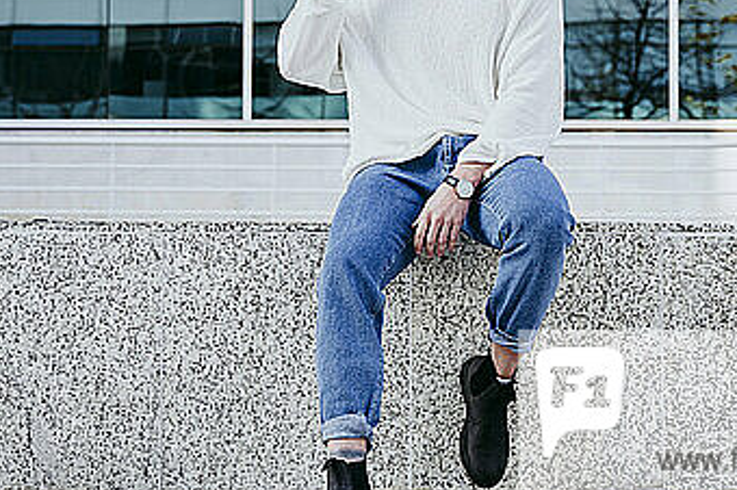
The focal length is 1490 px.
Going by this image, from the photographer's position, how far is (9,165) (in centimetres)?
721

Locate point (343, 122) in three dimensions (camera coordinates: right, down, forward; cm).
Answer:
(-12, -59, 722)

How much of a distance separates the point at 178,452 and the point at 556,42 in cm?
106

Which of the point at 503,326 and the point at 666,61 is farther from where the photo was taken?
the point at 666,61

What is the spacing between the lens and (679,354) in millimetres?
2872

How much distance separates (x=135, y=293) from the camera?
2.91 meters

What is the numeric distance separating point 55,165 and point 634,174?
109 inches

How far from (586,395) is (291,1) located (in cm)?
468

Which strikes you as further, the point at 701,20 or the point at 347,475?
the point at 701,20

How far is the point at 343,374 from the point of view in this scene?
2461mm

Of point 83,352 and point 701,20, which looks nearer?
point 83,352

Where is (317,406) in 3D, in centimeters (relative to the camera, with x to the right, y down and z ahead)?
(-10, 31, 288)

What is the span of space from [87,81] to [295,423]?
4.77m

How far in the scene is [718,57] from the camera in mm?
7296

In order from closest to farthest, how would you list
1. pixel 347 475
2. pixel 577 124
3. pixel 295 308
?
1. pixel 347 475
2. pixel 295 308
3. pixel 577 124

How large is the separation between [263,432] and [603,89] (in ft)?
15.4

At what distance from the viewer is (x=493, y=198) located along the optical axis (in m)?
2.62

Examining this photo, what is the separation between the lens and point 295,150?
7.16 meters

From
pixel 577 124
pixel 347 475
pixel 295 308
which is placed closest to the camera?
pixel 347 475

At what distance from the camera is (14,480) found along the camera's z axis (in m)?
2.91

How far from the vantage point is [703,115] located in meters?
7.28

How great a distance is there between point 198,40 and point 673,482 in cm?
490

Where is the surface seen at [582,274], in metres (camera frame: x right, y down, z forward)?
(0.41, 0.06, 2.86)
